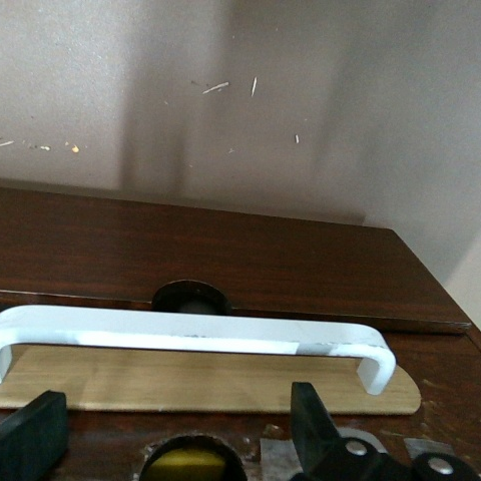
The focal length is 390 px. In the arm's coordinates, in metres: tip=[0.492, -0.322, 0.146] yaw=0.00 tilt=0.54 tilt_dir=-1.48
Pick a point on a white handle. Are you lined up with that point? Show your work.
White handle: pixel (180, 337)
Going straight down, the gripper lands at: (178, 391)
Offset right in the image ≈ 0.003 m
Offset up in the image ≈ 0.036 m
Image right, in the arm's axes = (cos(yaw), sin(yaw)) = (cos(0.00), sin(0.00)) = (1.000, 0.000)
Image up, in the arm's axes = (-sin(yaw), cos(yaw)) = (0.000, 1.000)
Move = offset right × image right + offset up × image up = 0.003 × (1.000, 0.000) + 0.036 × (0.000, 1.000) = (0.003, 0.036) m
Target = tip + move = (0.492, -0.322) + (0.003, 0.036) = (0.495, -0.286) m
Distance to move = √(0.003² + 0.036²) = 0.036 m
Lined up (within 0.02 m)? 0.036 ≥ 0.02, so no
